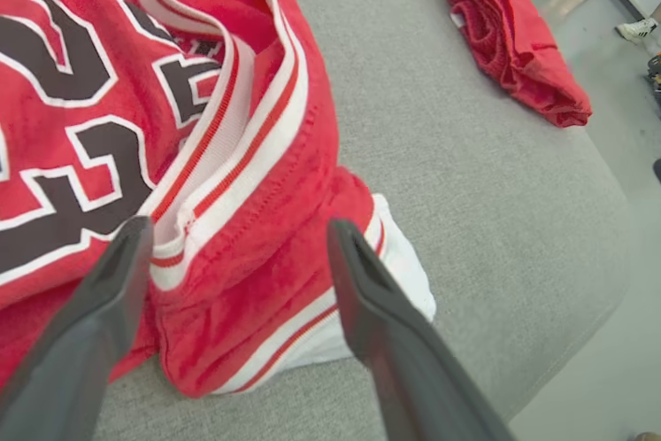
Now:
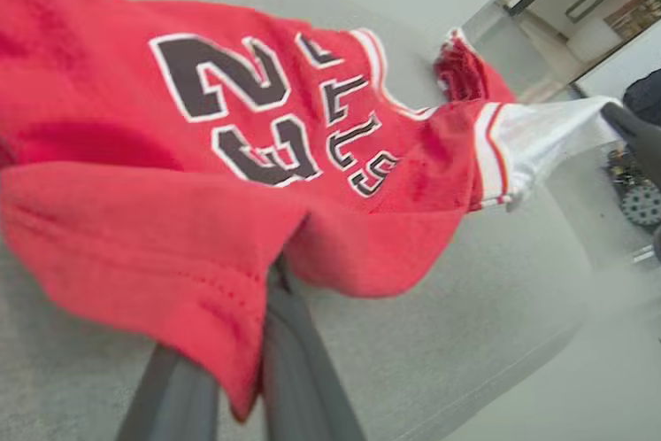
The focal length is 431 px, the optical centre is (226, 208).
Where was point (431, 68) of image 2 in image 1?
out of view
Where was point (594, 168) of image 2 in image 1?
[632, 77]
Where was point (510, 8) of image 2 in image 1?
out of view
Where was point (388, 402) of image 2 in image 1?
out of view
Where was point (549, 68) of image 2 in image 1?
out of view
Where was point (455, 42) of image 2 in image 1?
out of view
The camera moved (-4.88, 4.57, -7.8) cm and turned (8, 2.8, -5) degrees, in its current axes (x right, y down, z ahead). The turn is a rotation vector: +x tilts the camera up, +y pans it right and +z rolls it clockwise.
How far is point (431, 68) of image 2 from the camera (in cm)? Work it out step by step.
Same point in image 1: out of view, so can't triangulate
Depth by eye ≈ 56.3 cm
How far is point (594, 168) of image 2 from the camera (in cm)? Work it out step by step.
Same point in image 1: (632, 77)
Lens distortion: too large to triangulate
Depth by eye ≈ 243.5 cm
